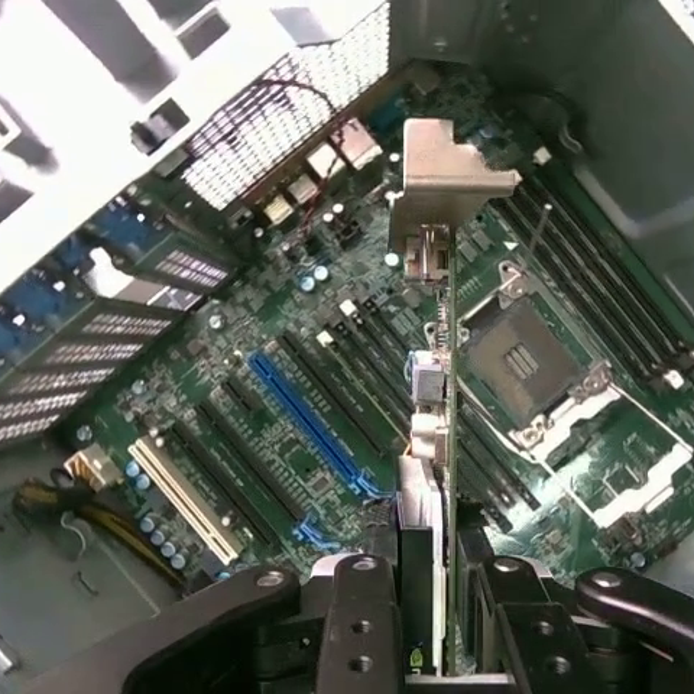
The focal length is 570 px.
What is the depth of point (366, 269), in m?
0.325
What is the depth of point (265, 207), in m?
0.310
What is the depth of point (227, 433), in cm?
32.0
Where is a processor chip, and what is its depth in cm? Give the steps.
Location: (528, 369)
Edge pixels: (490, 321), (554, 403)
Size in pixels = sqrt((554 - 490)**2 + (403 - 321)**2) = 104 px
True size ~ 6.0 cm
Distance from the camera = focal length * true size / size in pixels = 570 * 6.0 / 104 = 32.9 cm
